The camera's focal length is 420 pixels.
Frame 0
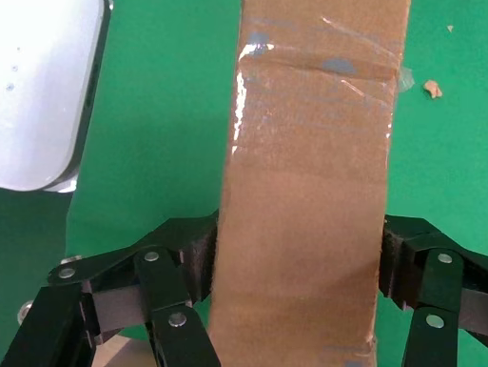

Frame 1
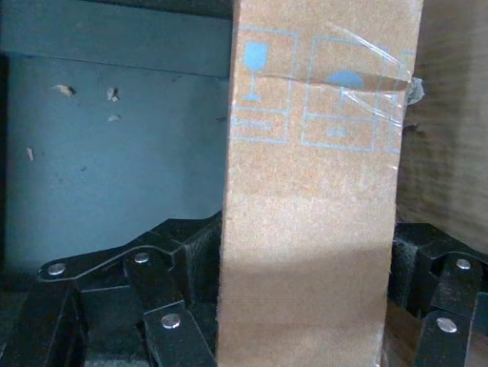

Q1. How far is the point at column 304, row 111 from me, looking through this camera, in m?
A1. 0.117

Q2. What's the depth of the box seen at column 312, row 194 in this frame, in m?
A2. 0.120

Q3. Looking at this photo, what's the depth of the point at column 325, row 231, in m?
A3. 0.121

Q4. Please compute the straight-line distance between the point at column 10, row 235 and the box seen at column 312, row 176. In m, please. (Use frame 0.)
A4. 1.161

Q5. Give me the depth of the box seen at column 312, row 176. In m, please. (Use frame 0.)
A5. 0.131

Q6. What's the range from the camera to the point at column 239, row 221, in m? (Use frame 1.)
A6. 0.120

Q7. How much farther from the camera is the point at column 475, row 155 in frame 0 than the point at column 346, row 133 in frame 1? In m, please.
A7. 0.234

